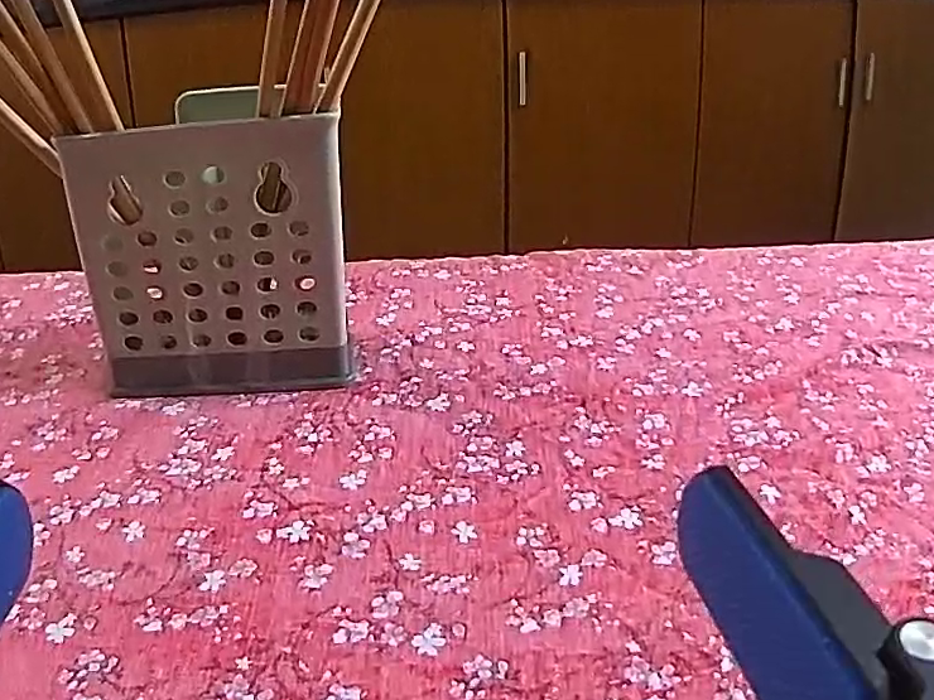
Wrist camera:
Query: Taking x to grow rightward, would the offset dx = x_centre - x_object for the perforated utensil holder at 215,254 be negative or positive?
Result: Positive.
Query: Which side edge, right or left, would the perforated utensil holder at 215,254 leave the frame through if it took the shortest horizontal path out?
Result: Left.
